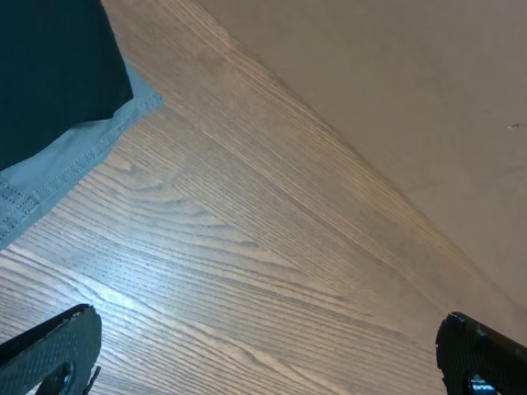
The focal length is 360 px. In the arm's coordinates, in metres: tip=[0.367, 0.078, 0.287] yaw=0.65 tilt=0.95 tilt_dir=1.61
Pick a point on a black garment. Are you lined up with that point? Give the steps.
Black garment: pixel (22, 70)
Spot straight below the gripper: (61, 303)
Error right in the picture ~ -0.064 m
Error up in the picture ~ 0.137 m
Picture right, in the arm's axes = (cos(yaw), sin(yaw)) = (cos(0.65), sin(0.65)) = (0.796, 0.605)
Picture up, in the arm's axes = (-sin(yaw), cos(yaw)) = (-0.605, 0.796)
Move = error right * picture right + error up * picture up = -0.064 * (0.796, 0.605) + 0.137 * (-0.605, 0.796) = (-0.134, 0.070) m
Target = tip + move = (0.367, 0.078) + (-0.134, 0.070) = (0.233, 0.148) m
Length of the move = sqrt((-0.134)**2 + 0.070**2) = 0.151 m
Lined up (within 0.02 m)? 0.151 >= 0.02, so no
